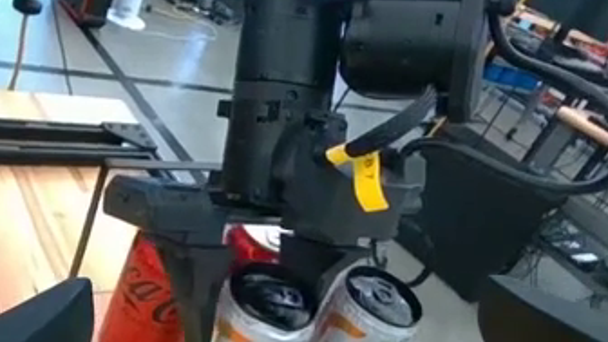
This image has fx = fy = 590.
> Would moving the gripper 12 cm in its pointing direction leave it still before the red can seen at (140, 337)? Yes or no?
Yes
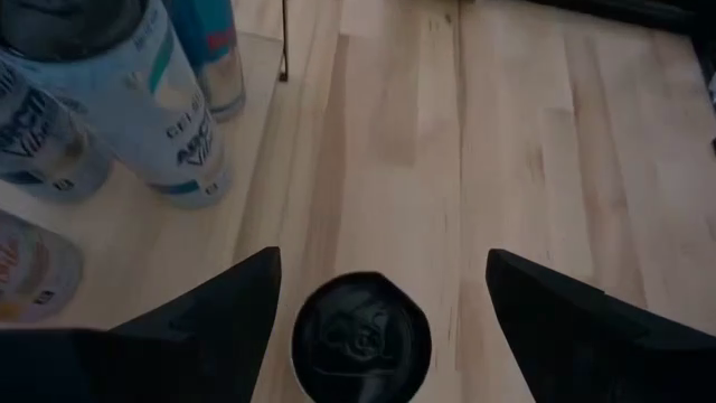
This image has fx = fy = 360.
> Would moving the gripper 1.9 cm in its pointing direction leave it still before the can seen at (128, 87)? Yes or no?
Yes
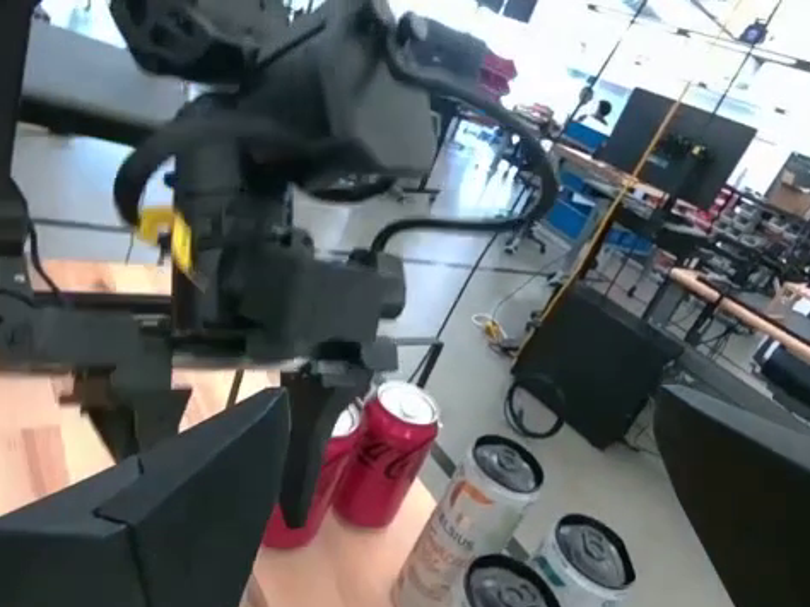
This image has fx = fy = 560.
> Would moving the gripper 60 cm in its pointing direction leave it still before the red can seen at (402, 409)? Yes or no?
No
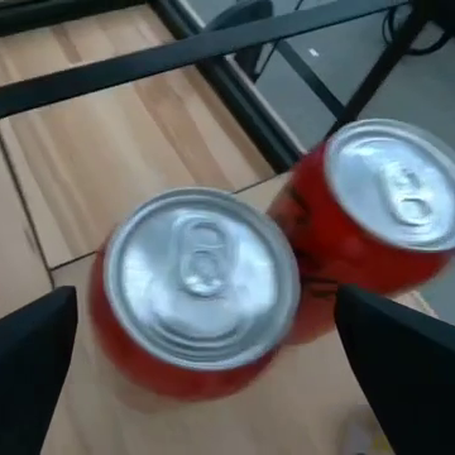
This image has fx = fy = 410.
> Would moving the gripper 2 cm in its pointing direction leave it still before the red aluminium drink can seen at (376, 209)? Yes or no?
Yes
